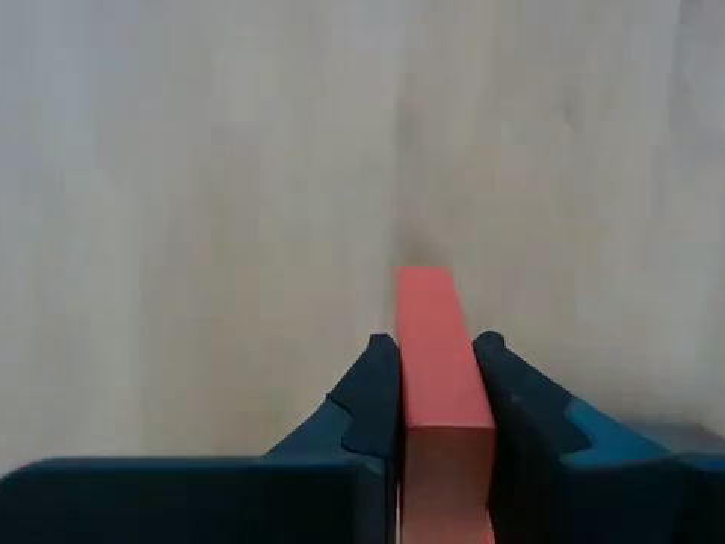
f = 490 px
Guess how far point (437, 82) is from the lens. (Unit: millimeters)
253 millimeters

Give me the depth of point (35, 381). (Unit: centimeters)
27.5 centimeters

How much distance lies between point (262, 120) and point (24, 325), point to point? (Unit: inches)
6.7 inches

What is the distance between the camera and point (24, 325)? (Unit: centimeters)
27.1 centimeters

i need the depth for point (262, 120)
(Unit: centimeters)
25.5 centimeters

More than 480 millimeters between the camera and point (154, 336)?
No

